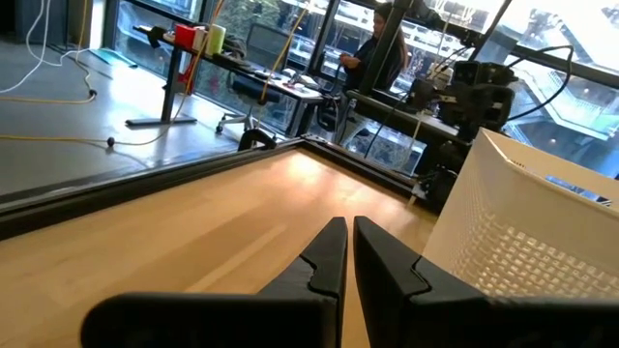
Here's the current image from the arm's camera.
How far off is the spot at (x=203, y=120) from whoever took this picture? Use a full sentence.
In camera coordinates, the spot at (x=203, y=120) has a depth of 3.545 meters.

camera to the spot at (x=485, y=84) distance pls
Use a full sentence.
Measured from the camera, the spot at (x=485, y=84) is 0.532 meters away.

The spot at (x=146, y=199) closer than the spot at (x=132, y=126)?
yes

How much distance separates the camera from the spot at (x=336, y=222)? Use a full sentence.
The estimated depth of the spot at (x=336, y=222) from the camera is 0.097 meters.

